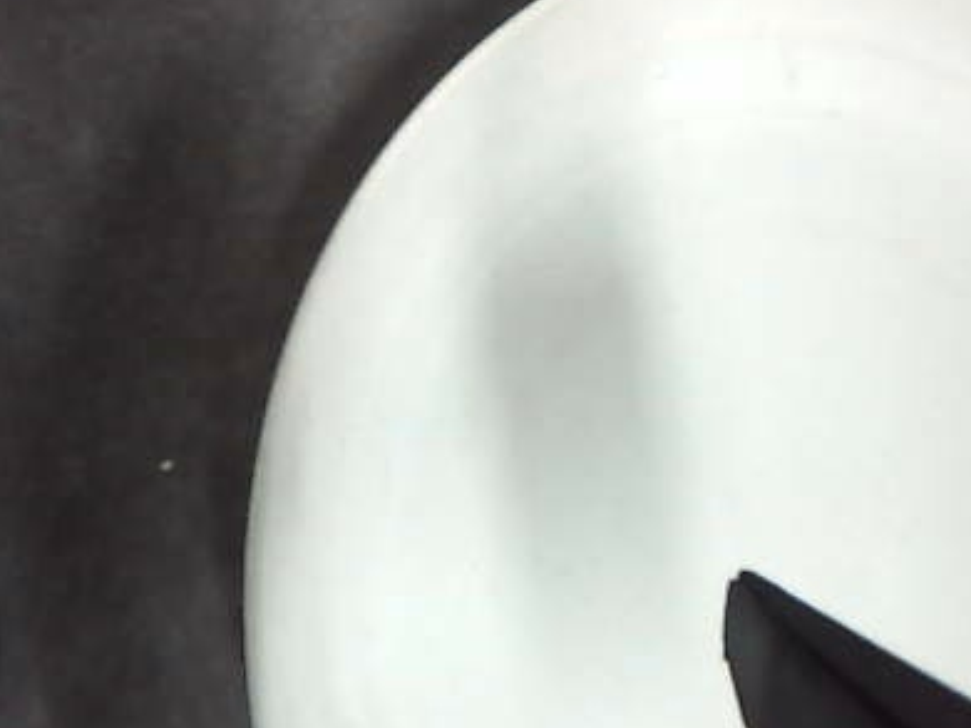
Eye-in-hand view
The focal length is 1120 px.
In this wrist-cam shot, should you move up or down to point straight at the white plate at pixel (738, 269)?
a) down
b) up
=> b
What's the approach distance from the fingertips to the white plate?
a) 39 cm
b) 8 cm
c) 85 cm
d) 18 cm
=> b
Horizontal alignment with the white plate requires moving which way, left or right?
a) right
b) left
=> a
